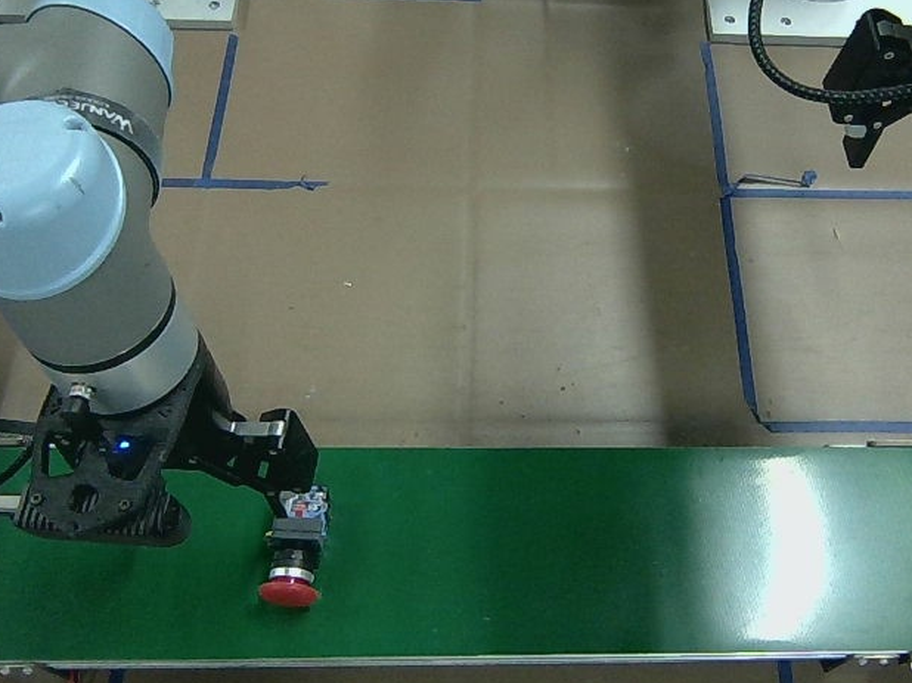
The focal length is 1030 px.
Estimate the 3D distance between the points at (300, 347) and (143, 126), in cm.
40.7
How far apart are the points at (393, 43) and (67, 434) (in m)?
0.571
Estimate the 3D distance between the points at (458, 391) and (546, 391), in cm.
7.5
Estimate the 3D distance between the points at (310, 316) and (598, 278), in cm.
25.8
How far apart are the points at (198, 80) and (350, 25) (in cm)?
16.2
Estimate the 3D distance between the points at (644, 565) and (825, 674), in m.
0.166
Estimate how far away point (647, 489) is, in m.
0.766
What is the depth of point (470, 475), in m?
0.764
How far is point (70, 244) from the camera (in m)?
0.433
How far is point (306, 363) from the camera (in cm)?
87.4
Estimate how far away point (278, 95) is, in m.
1.018
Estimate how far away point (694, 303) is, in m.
0.921
